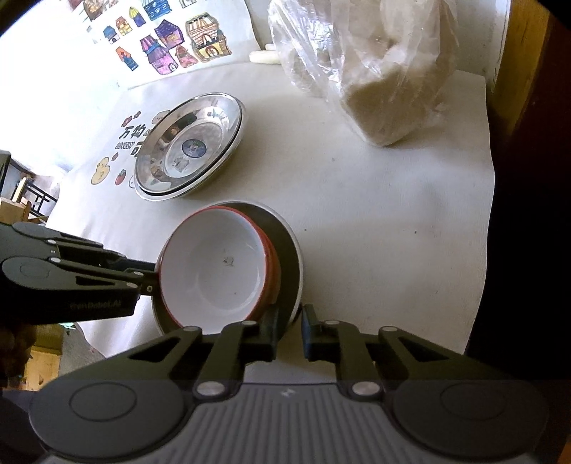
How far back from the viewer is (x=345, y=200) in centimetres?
23.5

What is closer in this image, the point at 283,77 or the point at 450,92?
the point at 450,92

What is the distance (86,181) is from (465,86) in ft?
2.218

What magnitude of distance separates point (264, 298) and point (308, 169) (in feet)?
0.521

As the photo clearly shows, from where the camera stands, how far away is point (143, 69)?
0.456m

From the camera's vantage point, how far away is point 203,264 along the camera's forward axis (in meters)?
0.187

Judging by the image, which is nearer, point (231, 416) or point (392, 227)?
point (231, 416)

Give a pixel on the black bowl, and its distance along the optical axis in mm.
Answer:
(289, 264), 162 mm

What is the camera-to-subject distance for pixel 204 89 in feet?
1.285

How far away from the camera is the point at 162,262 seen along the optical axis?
0.570 ft

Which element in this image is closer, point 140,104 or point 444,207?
point 444,207

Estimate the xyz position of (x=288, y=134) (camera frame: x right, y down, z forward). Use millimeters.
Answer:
(2, -128, 287)

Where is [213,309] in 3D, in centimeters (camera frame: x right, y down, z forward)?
(-5.1, 4.4, 17.7)

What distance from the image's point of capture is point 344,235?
0.735 feet

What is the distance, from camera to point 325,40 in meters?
0.183

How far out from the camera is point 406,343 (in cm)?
7.8

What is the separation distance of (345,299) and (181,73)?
0.561 metres

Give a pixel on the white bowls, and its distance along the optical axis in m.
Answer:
(214, 264), 0.186 m

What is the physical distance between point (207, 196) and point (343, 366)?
0.856ft
